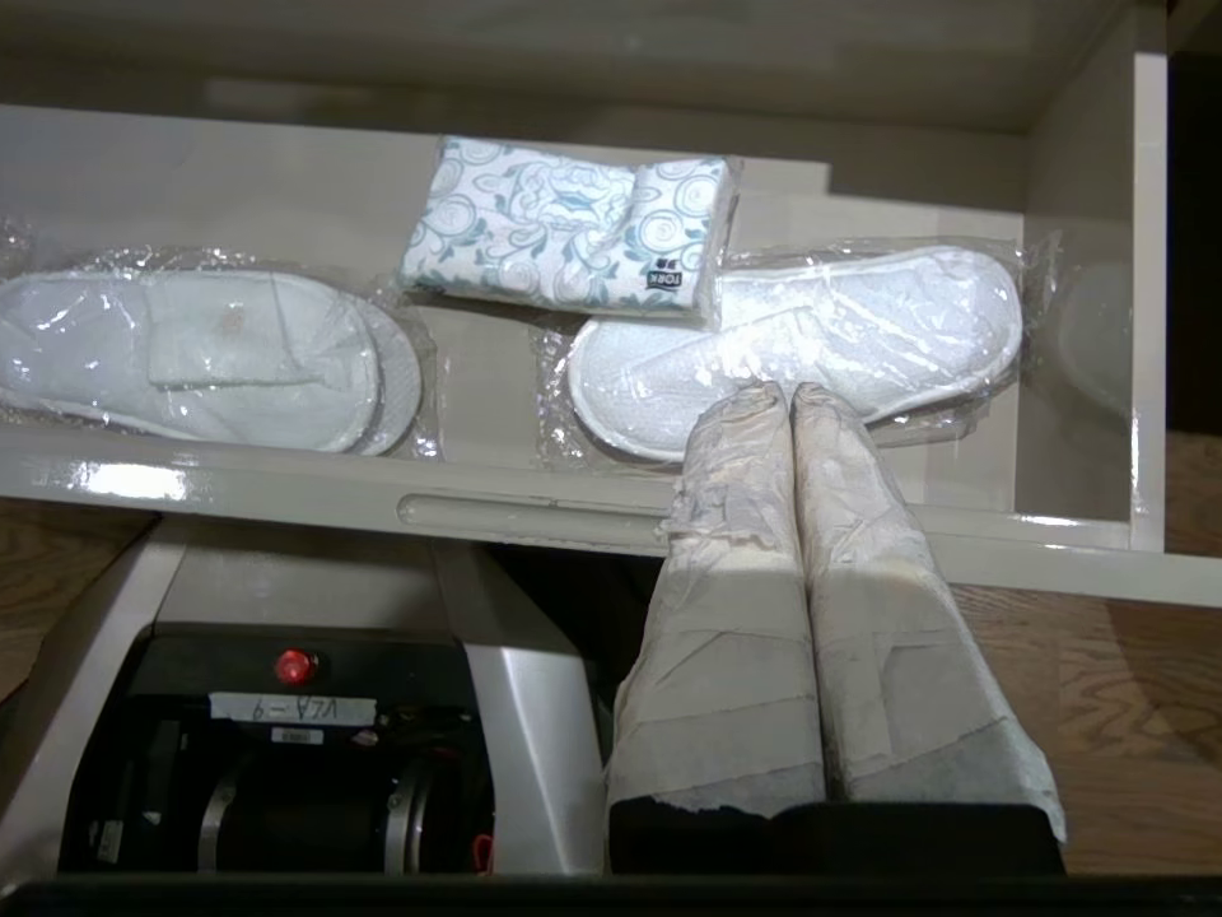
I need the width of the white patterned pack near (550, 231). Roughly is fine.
10 cm

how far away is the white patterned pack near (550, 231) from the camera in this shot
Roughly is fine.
50 cm

